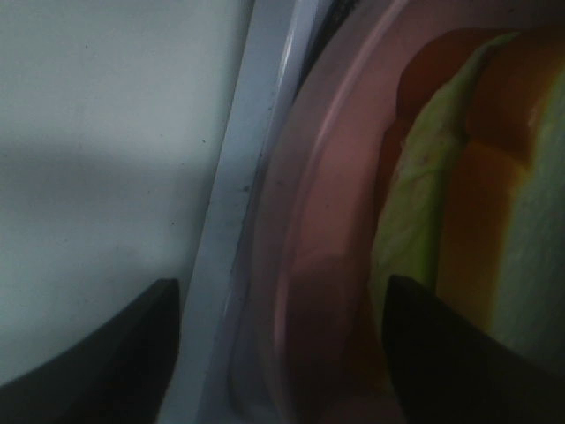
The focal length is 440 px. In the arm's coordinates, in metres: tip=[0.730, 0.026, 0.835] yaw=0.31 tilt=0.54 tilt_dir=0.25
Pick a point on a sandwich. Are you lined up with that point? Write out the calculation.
Sandwich: pixel (494, 177)
Going straight down, the gripper lands at: (269, 295)
Gap right in the picture ≈ 0.071 m
Gap up in the picture ≈ 0.028 m
Picture right, in the arm's axes = (cos(yaw), sin(yaw)) = (cos(0.31), sin(0.31)) = (0.952, 0.305)
Picture up, in the arm's axes = (-sin(yaw), cos(yaw)) = (-0.305, 0.952)
Move = gap right × picture right + gap up × picture up = 0.071 × (0.952, 0.305) + 0.028 × (-0.305, 0.952) = (0.059, 0.048) m
New position = tip + move = (0.730, 0.026) + (0.059, 0.048) = (0.789, 0.074) m
Length of the move = √(0.059² + 0.048²) = 0.076 m
Lined up (within 0.02 m)? 0.076 ≥ 0.02, so no
